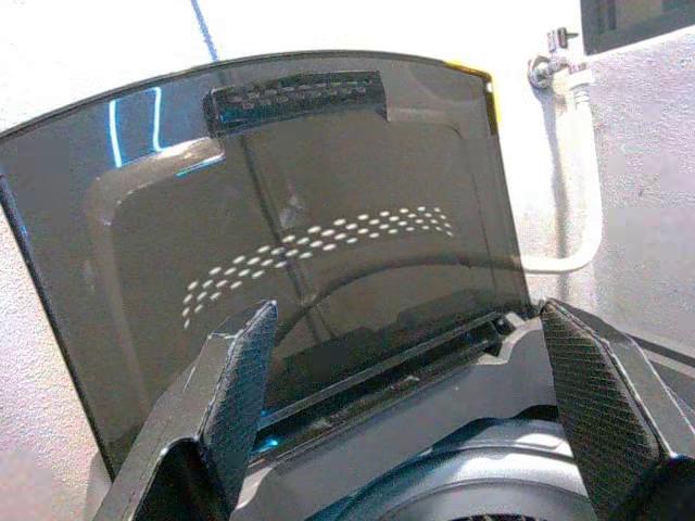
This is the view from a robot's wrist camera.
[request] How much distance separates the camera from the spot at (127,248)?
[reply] 30.9 cm
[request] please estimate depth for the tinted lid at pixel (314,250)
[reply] 37.6 cm
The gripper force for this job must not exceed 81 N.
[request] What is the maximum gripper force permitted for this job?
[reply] The maximum permitted gripper force is 81 N.
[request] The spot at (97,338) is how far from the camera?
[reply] 30.1 cm
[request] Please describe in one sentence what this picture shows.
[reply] Two dark gripper fingers are positioned in front of an appliance that resembles a top-loading washing machine, with its see-through lid raised against a pale wall.
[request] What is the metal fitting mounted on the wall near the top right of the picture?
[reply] A water tap
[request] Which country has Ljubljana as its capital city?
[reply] Slovenia
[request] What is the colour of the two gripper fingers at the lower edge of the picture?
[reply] Black or dark grey
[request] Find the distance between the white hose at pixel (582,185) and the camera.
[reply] 66.7 cm
